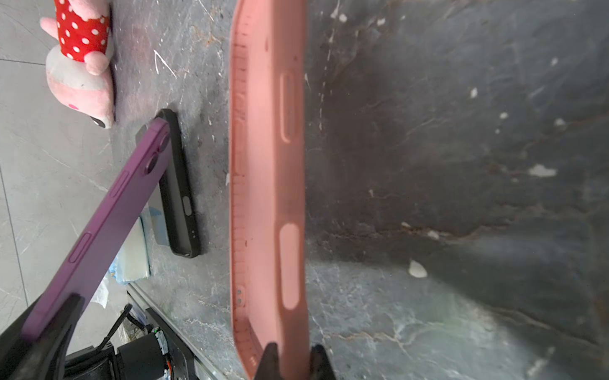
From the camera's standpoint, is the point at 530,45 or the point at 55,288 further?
the point at 55,288

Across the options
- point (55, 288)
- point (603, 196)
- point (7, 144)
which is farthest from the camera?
point (7, 144)

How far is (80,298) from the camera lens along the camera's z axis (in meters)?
0.167

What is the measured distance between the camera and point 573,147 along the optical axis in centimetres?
8.2

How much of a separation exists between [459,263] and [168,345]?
43.1cm

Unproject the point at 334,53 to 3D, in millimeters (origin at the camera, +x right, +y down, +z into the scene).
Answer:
(14, -61, 137)

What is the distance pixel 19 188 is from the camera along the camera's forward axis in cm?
54.1

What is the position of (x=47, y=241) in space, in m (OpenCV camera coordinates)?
(-0.534, 0.101, 0.567)

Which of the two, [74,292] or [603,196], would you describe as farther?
[74,292]

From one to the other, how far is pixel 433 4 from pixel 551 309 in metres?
0.103

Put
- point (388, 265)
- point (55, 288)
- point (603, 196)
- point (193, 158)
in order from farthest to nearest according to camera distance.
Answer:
1. point (193, 158)
2. point (55, 288)
3. point (388, 265)
4. point (603, 196)

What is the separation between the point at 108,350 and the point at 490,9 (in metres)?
0.500

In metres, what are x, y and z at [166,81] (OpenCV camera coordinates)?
(-0.149, -0.108, 0.301)

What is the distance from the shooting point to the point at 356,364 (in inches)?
6.01

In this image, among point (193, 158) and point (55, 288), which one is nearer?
point (55, 288)

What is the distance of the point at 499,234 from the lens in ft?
0.319

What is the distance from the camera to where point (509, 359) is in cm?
10.0

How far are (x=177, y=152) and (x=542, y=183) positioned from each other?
289 mm

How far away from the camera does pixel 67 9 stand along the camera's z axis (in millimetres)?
393

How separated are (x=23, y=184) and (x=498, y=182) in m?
0.770

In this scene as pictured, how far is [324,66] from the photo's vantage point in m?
0.143

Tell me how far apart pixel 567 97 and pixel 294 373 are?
10.5 centimetres

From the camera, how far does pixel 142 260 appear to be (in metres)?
0.457
